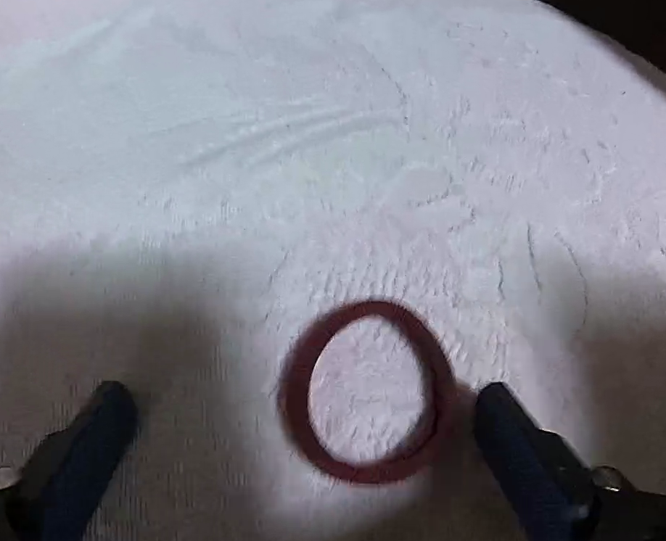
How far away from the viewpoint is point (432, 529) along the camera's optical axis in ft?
0.326

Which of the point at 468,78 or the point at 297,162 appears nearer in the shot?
the point at 297,162

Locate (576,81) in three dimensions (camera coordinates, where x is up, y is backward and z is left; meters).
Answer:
(0.139, -0.277, -0.185)

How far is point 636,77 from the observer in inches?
12.65

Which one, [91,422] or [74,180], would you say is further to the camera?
[74,180]

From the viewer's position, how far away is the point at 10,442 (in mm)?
99

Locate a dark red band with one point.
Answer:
(368, 393)

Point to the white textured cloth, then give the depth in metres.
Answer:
[227,143], 0.182 metres

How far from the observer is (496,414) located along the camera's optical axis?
0.100 metres

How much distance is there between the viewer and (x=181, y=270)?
5.51 inches

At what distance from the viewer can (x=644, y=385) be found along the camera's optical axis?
13.3 centimetres

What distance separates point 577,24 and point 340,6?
0.288 m

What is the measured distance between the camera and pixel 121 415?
10.1cm

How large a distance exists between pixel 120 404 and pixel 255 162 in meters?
0.110

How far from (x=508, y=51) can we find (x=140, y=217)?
286mm

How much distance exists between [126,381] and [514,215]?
157 mm

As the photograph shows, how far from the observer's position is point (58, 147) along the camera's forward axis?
7.01 inches

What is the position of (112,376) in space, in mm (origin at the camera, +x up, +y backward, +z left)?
(-31, -116, 64)

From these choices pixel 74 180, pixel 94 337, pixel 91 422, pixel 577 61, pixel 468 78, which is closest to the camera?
pixel 91 422
